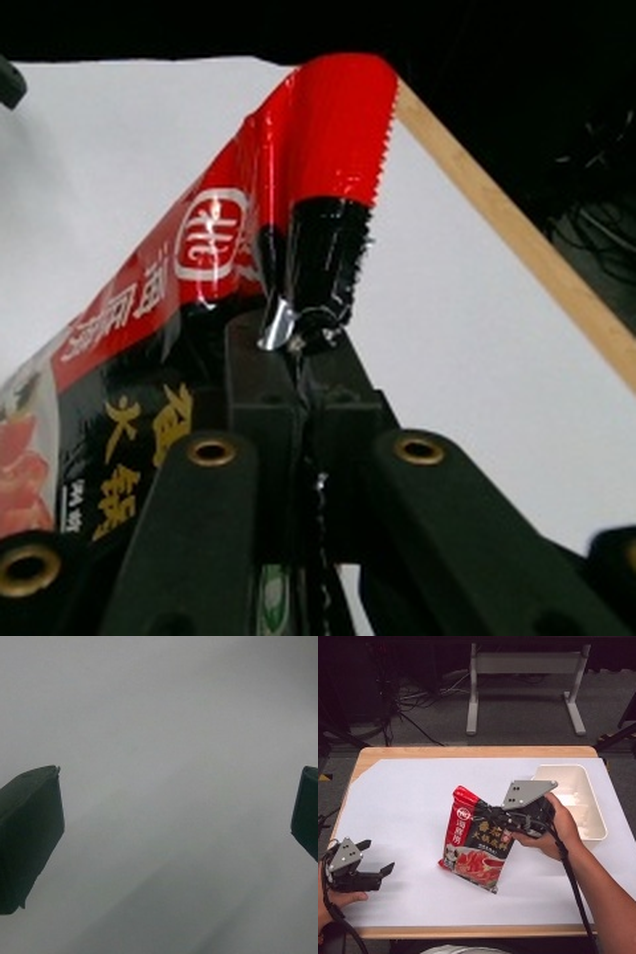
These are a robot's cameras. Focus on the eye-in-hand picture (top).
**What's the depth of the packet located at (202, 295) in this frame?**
12.4 cm

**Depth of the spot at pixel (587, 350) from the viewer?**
43.4 cm

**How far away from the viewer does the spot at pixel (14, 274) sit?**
29.9 cm

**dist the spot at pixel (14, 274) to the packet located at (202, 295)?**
22.6 cm

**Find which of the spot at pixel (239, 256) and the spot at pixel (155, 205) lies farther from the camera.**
the spot at pixel (155, 205)

